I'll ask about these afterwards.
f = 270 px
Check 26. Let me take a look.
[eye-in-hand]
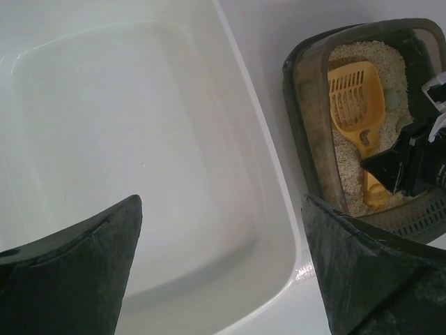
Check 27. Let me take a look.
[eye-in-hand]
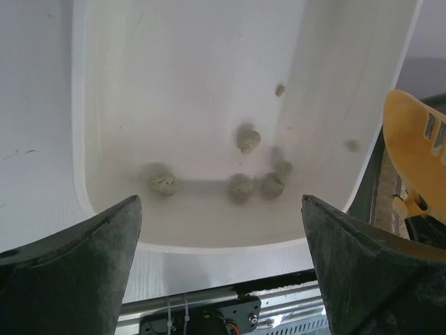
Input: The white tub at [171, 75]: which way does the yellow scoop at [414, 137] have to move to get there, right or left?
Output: Left.
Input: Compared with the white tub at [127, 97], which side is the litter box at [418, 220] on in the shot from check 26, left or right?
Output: Right.
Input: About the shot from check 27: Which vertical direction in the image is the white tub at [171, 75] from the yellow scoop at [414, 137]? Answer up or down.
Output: Up.
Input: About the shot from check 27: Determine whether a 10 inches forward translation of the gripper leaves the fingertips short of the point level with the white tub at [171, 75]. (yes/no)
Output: No.
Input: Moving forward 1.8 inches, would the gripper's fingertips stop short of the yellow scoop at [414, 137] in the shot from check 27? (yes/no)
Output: Yes.
